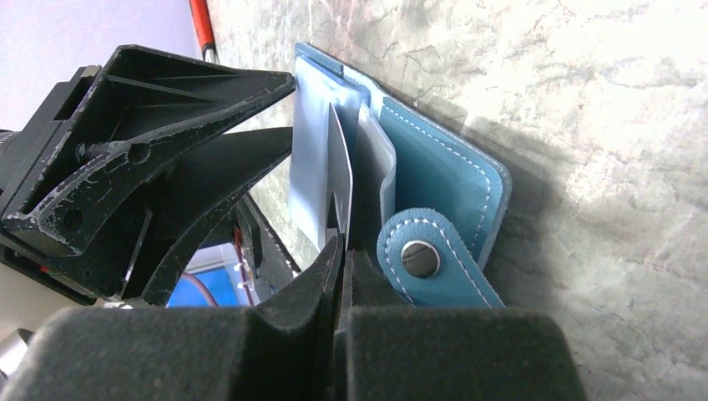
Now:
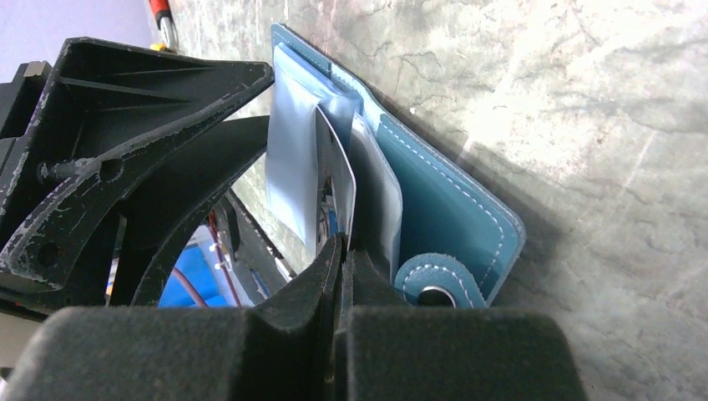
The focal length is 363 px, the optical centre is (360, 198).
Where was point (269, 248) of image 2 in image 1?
[288, 262]
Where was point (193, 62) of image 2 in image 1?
[223, 69]
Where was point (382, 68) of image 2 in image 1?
[390, 68]
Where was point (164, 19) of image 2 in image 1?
[208, 51]
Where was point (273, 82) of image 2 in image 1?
[294, 90]
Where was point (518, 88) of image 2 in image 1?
[506, 67]
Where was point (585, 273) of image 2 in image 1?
[575, 245]
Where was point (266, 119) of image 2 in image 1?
[290, 129]
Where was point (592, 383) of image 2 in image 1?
[589, 367]
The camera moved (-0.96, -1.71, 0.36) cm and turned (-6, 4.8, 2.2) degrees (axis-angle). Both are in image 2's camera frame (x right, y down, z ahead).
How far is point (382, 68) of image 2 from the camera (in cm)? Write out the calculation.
Same point in image 1: (390, 68)
Lens distortion: small
With the camera's turn undone = (390, 68) rotated by (6, -4.8, -2.2) degrees = (354, 23)
Shift in y = 23 - 68 = -45 px
Pixels from centre = 23 - 198 = -175 px
Depth = (focal length * move down - pixels from centre * move ahead) / shift = (363 * (-1.71) - (-175) * 0.36) / (-45) = (-620.73 - (-63)) / (-45) = -557.73 / (-45) = 12.4 cm
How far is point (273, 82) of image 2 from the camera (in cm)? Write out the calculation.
Same point in image 1: (294, 90)
Lens distortion: small
With the camera's turn undone = (294, 90) rotated by (6, -4.8, -2.2) degrees = (254, 48)
Shift in y = 48 - 82 = -34 px
Pixels from centre = 48 - 198 = -150 px
Depth = (focal length * move down - pixels from centre * move ahead) / shift = (363 * (-1.71) - (-150) * 0.36) / (-34) = (-620.73 - (-54)) / (-34) = -566.73 / (-34) = 16.7 cm
